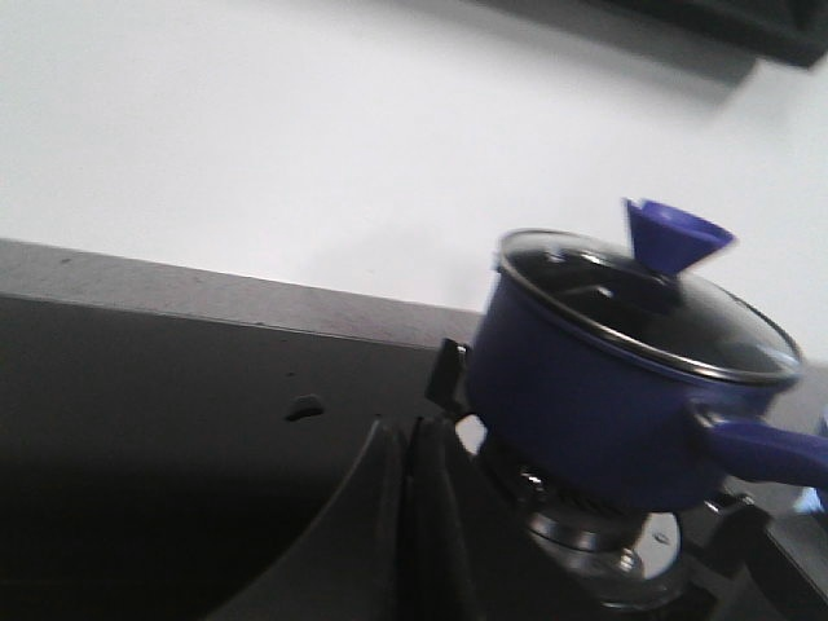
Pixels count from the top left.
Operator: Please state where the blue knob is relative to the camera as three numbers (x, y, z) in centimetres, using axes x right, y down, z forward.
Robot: (12.6, -2.3, 31.5)
